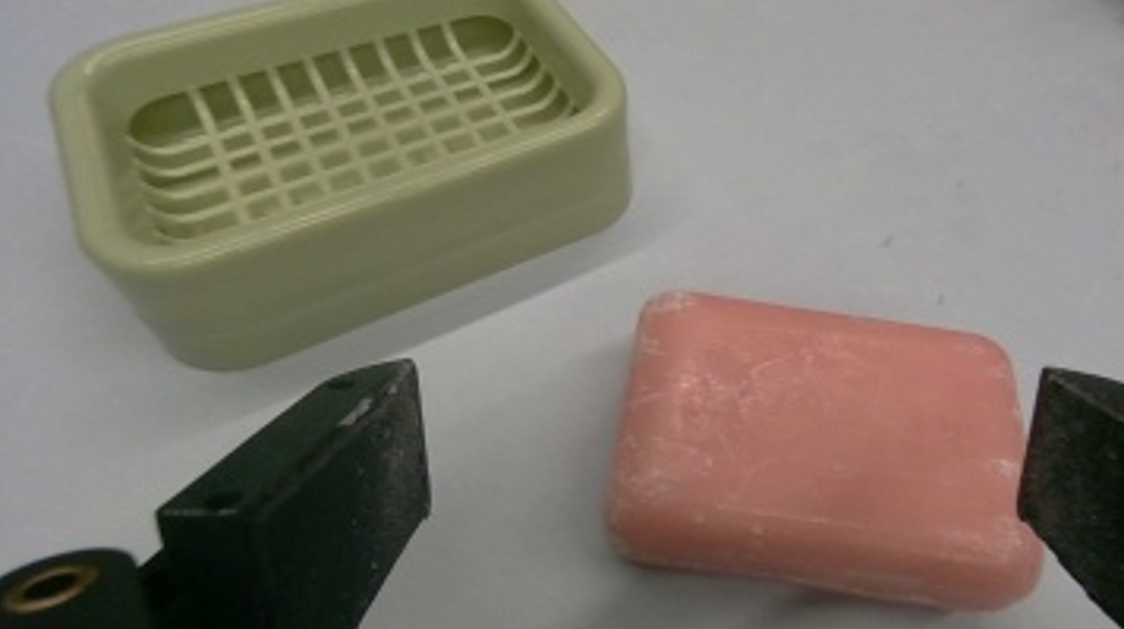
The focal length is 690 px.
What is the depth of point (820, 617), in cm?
13.3
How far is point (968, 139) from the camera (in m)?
0.214
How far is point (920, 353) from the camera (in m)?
0.135
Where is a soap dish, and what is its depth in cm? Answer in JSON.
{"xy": [347, 143], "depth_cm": 17.3}
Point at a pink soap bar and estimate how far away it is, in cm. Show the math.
Position in the image: (823, 441)
Edges: (816, 586), (856, 318)
Size in pixels = sqrt((856 - 816)^2 + (586 - 318)^2) = 271 px
Actual size: about 5.3 cm
Depth = focal length * actual size / size in pixels = 690 * 5.3 / 271 = 13.5 cm
